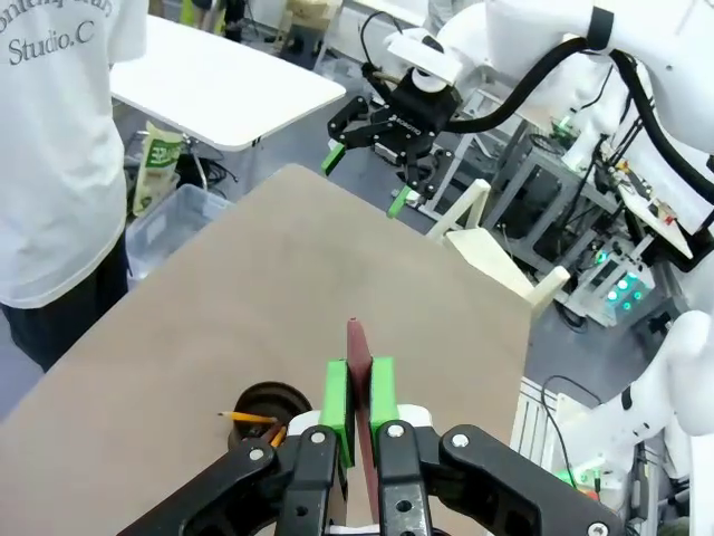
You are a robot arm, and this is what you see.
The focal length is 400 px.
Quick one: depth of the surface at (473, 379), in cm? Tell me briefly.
The camera is 62.8 cm from the surface at (473, 379).
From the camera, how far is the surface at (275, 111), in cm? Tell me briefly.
Its depth is about 98.4 cm.
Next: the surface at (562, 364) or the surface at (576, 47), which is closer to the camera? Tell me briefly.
Looks like the surface at (576, 47).
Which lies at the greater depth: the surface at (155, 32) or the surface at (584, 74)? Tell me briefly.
That's the surface at (584, 74).
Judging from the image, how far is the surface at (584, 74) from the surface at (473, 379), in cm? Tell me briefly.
I'd say 270.7 cm.
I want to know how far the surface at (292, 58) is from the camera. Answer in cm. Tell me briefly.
The surface at (292, 58) sits about 356.4 cm away.
